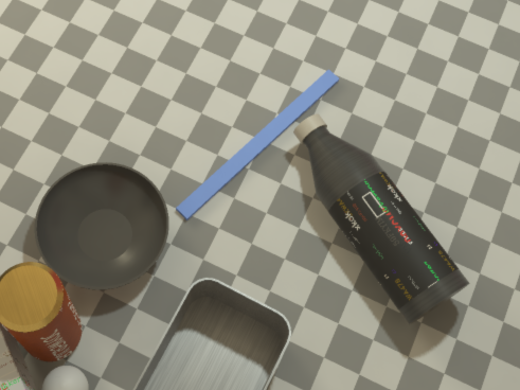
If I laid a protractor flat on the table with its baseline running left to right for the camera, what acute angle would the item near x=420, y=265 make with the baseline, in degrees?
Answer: 57°
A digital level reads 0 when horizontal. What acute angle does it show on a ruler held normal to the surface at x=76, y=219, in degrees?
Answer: 64°
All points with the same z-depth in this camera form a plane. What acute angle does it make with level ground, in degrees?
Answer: 22°
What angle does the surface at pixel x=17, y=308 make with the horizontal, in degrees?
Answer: 0°
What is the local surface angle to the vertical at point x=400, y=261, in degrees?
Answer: 60°
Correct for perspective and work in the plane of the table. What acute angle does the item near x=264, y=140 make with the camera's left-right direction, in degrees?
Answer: 46°
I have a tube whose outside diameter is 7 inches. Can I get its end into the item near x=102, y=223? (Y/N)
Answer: N
